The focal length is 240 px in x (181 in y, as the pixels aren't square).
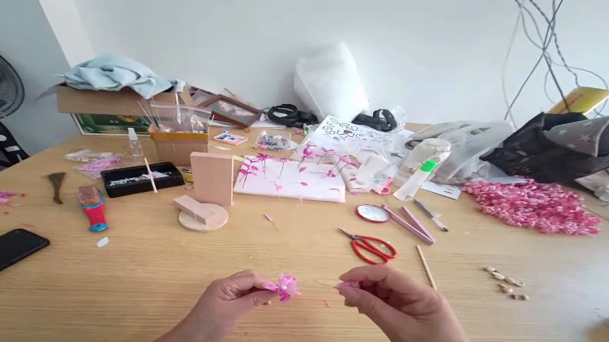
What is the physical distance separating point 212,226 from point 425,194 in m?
0.574

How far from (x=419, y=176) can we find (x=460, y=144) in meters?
0.303

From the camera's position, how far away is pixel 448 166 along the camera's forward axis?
829 millimetres

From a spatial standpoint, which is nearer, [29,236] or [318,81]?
[29,236]

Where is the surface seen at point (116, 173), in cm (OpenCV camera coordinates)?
(-44.0, 0.5, 50.6)

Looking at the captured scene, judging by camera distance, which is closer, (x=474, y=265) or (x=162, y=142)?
(x=474, y=265)

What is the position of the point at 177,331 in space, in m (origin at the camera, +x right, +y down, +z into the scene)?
(-0.121, 0.203, 0.186)

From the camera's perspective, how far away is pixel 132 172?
52.9 centimetres

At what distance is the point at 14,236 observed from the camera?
30.6cm

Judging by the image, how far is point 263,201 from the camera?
1.713 feet

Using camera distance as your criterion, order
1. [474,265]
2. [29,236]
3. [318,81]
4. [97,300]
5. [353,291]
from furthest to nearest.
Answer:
[318,81] > [474,265] > [29,236] > [97,300] > [353,291]

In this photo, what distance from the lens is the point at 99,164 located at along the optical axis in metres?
0.557

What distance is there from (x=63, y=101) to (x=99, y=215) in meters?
0.504

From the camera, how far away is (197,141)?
60.0 centimetres

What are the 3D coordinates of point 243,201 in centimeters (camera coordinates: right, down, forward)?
(-13.5, 8.9, 51.1)

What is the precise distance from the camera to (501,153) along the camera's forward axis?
3.062ft

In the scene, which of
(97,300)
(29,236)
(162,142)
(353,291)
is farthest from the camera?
(162,142)

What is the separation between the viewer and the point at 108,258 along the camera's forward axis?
317 mm

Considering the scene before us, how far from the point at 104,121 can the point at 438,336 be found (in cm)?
98.1

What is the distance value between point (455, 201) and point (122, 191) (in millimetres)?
816

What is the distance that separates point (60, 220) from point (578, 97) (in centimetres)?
162.8

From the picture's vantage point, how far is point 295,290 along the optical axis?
0.246 meters

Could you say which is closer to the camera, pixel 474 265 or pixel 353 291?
pixel 353 291
